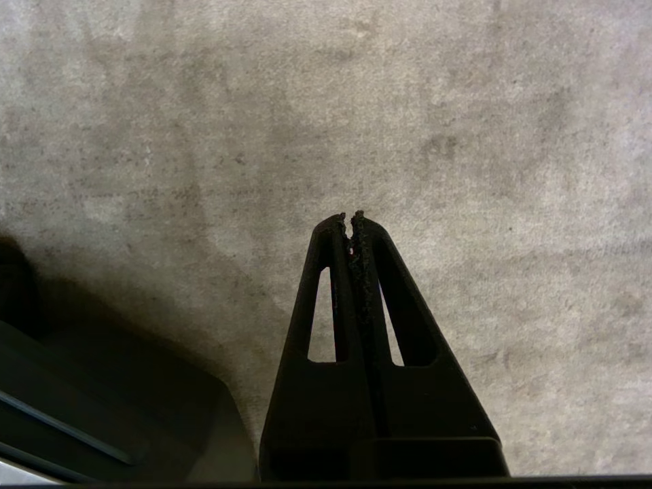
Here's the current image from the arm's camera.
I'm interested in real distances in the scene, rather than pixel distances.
point (150, 145) to point (370, 106) dist: 20.3 cm
estimated depth of point (571, 145): 41.5 cm
camera range to point (244, 113): 39.4 cm
camera-to-point (566, 248) distance: 45.7 cm
range to point (150, 145): 40.1 cm
point (566, 248) / point (571, 145) distance: 10.4 cm
point (138, 394) depth (from camera): 33.8 cm
